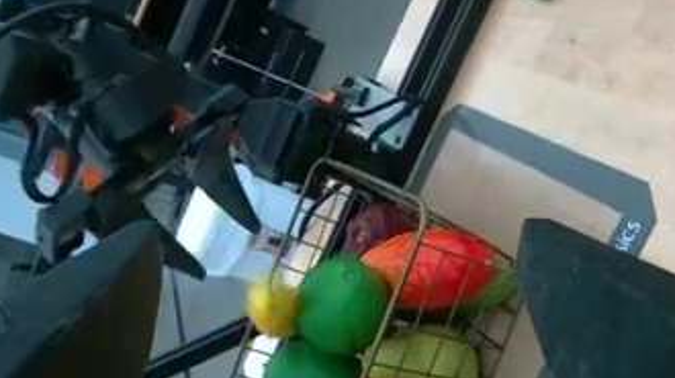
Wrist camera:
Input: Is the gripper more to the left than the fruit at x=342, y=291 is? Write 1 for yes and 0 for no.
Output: 1
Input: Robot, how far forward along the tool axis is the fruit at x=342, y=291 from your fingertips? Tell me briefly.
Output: Close to 30.7 centimetres.
